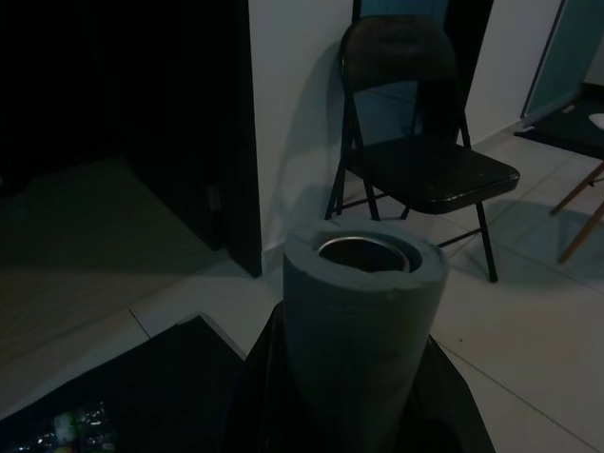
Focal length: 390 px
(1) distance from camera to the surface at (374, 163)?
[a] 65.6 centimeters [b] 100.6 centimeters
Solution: b
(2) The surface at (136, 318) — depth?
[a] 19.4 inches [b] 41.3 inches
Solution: b
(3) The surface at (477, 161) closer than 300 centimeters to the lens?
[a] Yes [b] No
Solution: a
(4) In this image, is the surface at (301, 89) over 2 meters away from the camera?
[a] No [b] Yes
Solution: a
